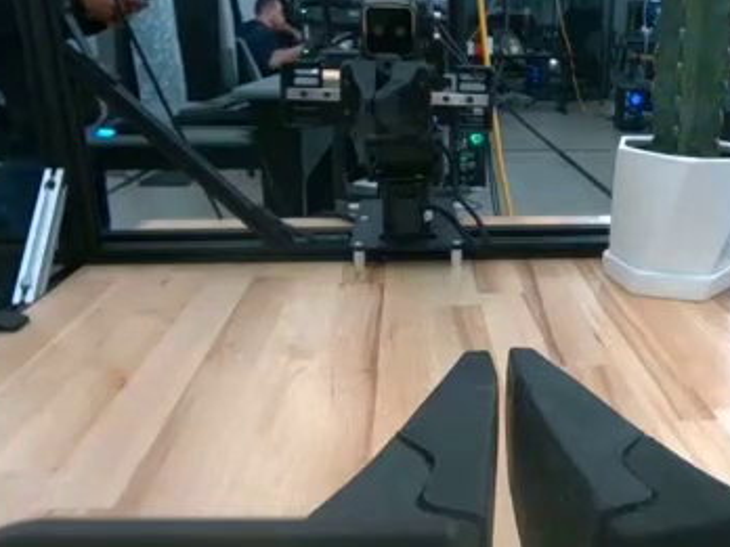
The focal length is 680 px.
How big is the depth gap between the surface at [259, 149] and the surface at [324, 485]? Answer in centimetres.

85.9 cm.

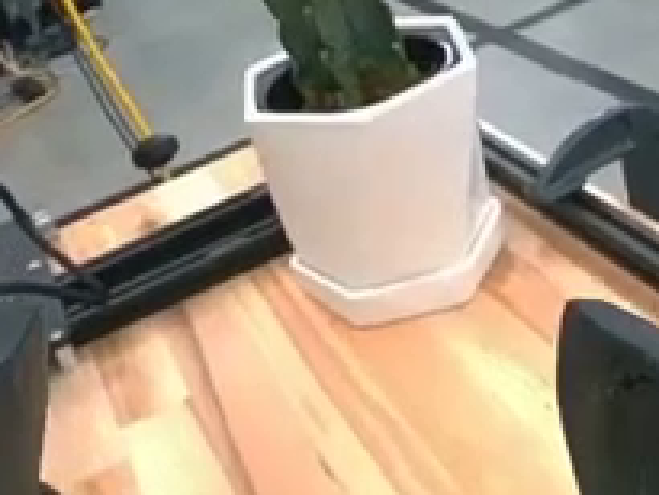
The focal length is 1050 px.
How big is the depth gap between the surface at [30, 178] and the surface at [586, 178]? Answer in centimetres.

258.6 cm.

